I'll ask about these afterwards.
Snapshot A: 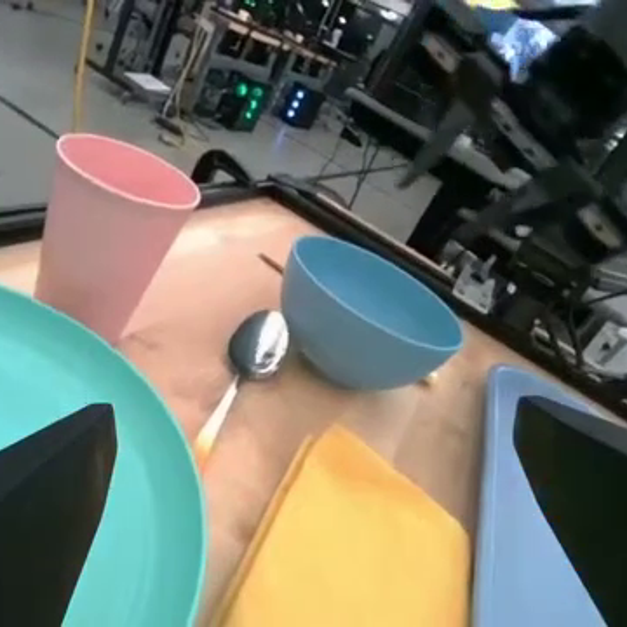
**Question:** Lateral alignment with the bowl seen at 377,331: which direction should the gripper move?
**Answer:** right

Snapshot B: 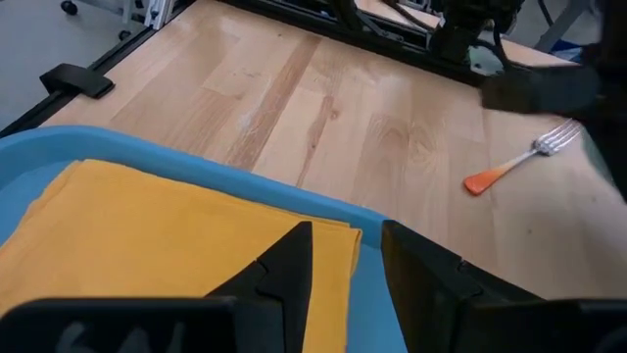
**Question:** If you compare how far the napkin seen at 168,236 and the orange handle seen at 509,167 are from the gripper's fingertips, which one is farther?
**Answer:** the orange handle

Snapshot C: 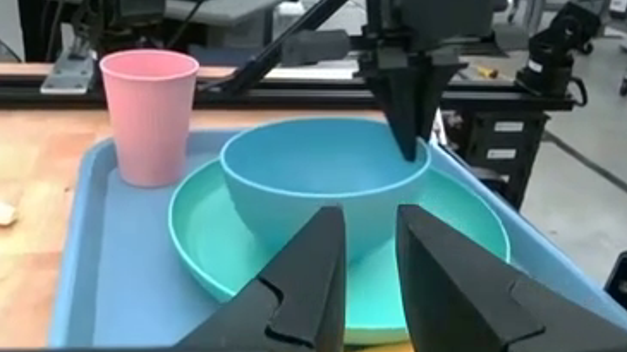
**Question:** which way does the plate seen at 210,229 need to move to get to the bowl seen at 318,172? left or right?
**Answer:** right

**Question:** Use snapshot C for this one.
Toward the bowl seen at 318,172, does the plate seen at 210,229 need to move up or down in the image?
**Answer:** up

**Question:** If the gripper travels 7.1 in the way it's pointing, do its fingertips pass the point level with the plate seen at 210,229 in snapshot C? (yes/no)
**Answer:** no

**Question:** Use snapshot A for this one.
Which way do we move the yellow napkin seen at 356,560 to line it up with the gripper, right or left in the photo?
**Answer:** left

